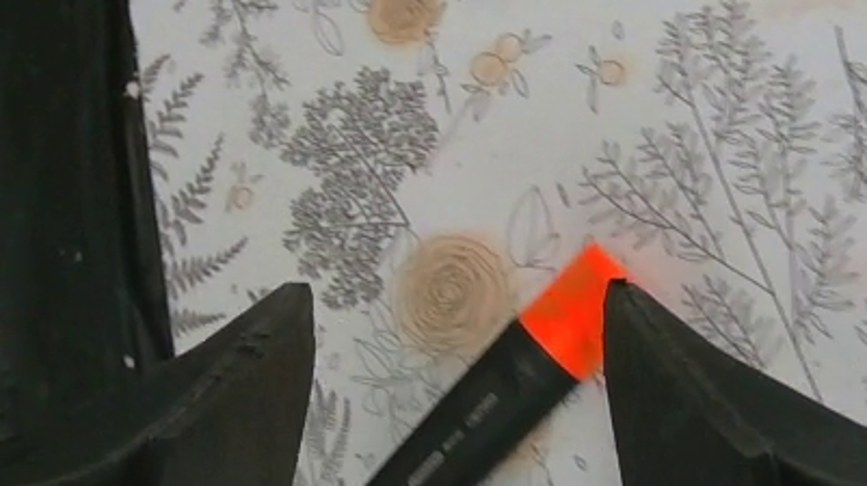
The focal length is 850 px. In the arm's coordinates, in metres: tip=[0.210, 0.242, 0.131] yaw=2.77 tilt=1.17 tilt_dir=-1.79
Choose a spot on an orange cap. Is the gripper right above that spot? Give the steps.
Orange cap: pixel (563, 320)
Spot straight below the gripper: (578, 355)
Error right in the image ~ -0.004 m
Error up in the image ~ 0.010 m
Image right, in the arm's axes = (cos(yaw), sin(yaw)) = (cos(2.77), sin(2.77)) = (-0.932, 0.363)
Image up, in the arm's axes = (-sin(yaw), cos(yaw)) = (-0.363, -0.932)
Move = error right * image right + error up * image up = -0.004 * (-0.932, 0.363) + 0.010 * (-0.363, -0.932) = (0.000, -0.011) m
Target = tip + move = (0.210, 0.242) + (0.000, -0.011) = (0.210, 0.231) m
Distance to move = sqrt(0.000**2 + (-0.011)**2) = 0.011 m
Lined up (within 0.02 m)? 0.011 < 0.02, so yes
